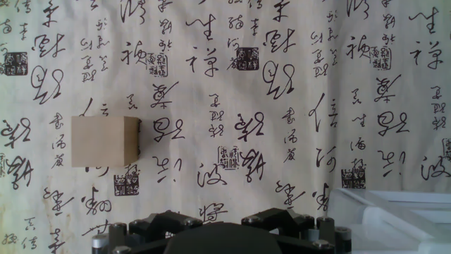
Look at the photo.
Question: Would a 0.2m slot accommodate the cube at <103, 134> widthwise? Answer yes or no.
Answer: yes

